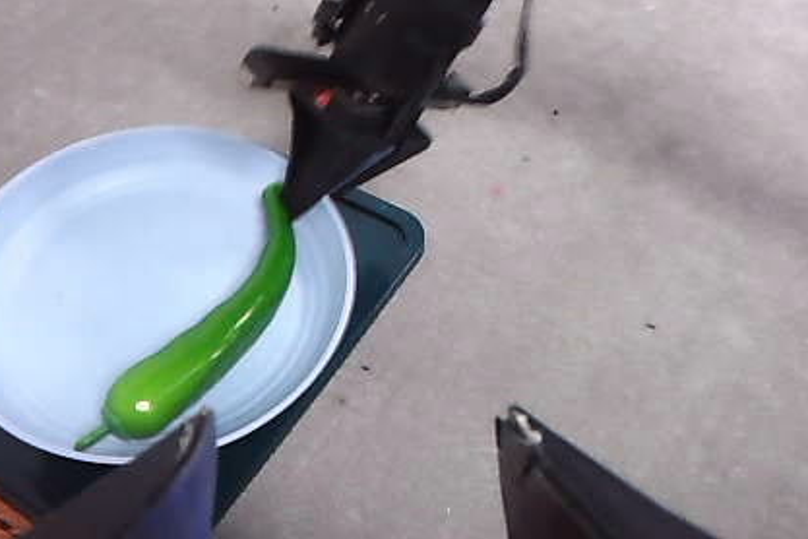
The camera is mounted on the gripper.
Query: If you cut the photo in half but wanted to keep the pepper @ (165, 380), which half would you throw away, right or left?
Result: Right.
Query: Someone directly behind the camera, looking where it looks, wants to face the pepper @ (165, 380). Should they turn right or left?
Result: Left.
